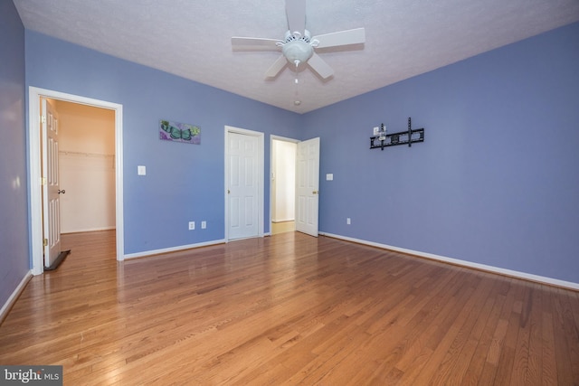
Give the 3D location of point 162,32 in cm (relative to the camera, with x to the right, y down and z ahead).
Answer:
(-141, -178, 249)

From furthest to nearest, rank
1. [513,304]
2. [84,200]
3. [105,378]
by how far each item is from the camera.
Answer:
[84,200] → [513,304] → [105,378]

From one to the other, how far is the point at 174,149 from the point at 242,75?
1.57 metres

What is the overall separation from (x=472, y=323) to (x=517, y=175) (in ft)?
6.41

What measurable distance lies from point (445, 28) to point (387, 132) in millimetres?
1609

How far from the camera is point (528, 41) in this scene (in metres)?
2.56

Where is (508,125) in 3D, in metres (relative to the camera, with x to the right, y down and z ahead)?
(2.65, -0.82, 2.71)

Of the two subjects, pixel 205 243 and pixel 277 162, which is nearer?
pixel 205 243

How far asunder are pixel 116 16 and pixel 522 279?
5.29 m

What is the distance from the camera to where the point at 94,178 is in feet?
16.9

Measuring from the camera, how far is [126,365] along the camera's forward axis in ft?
4.34

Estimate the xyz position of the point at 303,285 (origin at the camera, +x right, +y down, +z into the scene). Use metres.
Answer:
(0.15, 1.00, 2.43)

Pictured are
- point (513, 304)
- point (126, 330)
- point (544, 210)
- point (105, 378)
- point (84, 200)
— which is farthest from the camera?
point (84, 200)

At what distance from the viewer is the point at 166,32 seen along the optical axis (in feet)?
8.18

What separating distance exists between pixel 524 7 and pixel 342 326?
334cm

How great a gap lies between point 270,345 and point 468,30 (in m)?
3.57

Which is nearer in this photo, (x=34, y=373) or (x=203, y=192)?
(x=34, y=373)

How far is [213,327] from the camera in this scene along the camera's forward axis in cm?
170

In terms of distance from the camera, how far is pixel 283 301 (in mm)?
2090

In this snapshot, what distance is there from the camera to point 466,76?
2986mm

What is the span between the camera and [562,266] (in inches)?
95.3

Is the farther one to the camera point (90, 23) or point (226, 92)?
point (226, 92)

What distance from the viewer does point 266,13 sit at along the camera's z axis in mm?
2180
